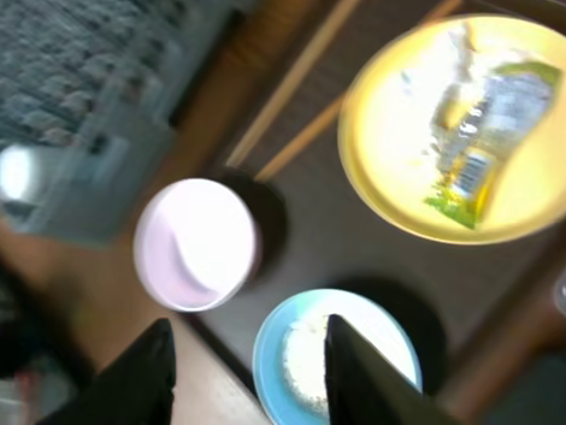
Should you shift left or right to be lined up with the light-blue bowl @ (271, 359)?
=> Right, I think.
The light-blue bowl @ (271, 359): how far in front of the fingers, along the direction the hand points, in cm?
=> The light-blue bowl @ (271, 359): 17.1 centimeters.
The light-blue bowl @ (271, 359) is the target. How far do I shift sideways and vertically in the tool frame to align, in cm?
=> The gripper should go 2.3 centimeters to the right and 17.9 centimeters down.
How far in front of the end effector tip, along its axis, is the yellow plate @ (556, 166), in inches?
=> Approx. 7.8 inches.
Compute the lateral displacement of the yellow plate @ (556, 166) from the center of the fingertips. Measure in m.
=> From here, 0.227 meters to the right.
